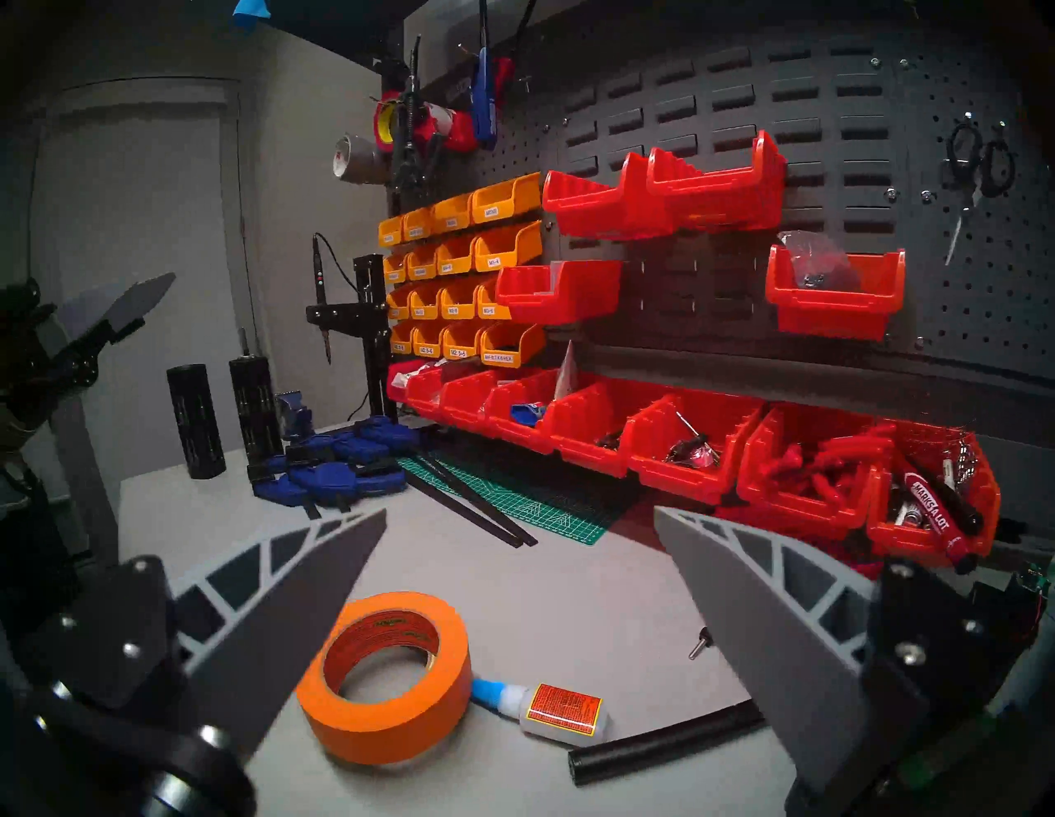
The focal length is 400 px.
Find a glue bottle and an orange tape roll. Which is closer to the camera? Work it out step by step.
Glue bottle: at (566, 716), depth ~ 23.7 cm
Orange tape roll: at (393, 730), depth ~ 19.5 cm
Compare the depths: 19.5 < 23.7
Closer to the camera: orange tape roll
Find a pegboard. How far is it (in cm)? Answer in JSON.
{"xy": [862, 100], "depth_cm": 31.5}
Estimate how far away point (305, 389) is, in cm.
186.2
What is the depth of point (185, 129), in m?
1.589
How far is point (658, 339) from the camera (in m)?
0.547
